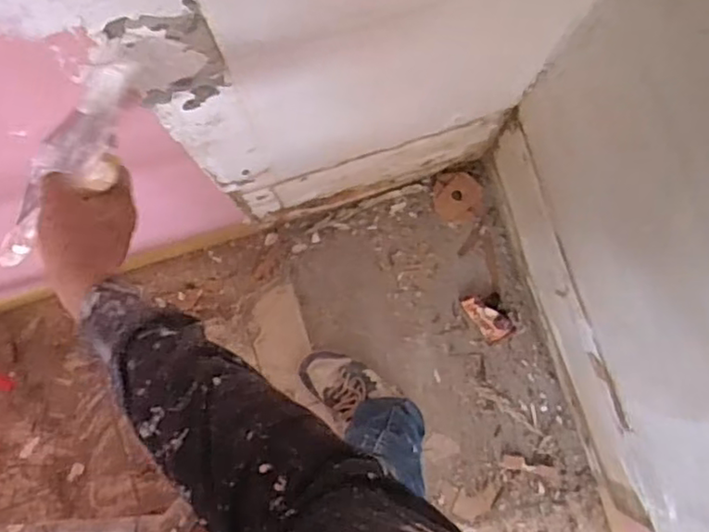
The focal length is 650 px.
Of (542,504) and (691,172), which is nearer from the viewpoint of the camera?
(691,172)

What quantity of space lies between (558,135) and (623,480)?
62.5cm

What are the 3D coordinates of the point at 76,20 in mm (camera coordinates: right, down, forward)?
(-208, -184, 495)

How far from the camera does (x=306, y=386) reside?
134.7cm

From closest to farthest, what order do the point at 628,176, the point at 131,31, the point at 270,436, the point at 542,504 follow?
1. the point at 270,436
2. the point at 131,31
3. the point at 628,176
4. the point at 542,504

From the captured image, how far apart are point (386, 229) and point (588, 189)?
0.485 meters

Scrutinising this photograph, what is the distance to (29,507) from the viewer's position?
1353 mm

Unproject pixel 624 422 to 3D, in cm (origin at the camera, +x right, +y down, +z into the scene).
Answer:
(44.3, 25.7, 105.7)

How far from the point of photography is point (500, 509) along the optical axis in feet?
4.348

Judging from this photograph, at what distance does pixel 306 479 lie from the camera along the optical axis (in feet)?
1.204

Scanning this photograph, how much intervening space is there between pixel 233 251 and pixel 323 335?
26.6 cm

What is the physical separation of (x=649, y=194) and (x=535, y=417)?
2.093 ft

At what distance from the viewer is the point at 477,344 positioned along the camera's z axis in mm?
1365

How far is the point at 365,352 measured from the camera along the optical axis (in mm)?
1413

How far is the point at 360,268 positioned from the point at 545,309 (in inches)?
15.58

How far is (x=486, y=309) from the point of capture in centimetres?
135.9

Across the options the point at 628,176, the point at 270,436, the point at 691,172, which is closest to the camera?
the point at 270,436

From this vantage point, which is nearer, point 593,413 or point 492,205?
point 593,413

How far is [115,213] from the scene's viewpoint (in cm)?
50.6

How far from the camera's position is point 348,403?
4.230 feet

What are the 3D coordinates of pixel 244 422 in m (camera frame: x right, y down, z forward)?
(-0.067, 0.095, 0.398)

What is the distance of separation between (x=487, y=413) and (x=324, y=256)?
48.1 centimetres

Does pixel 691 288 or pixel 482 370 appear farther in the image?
pixel 482 370
